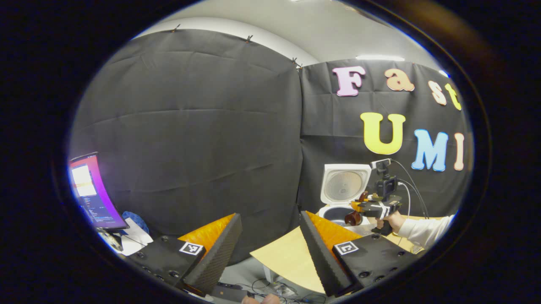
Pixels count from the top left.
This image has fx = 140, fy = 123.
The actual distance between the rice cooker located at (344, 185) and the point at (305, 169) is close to 61.7 cm.
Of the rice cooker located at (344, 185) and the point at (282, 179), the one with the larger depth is the point at (282, 179).
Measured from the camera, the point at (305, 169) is 126.4 cm away.
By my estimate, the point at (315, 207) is 122.8 cm from the camera.
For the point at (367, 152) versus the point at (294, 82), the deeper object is the point at (294, 82).
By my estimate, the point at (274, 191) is 106.2 cm from the camera.
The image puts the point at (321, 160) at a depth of 114.9 cm.
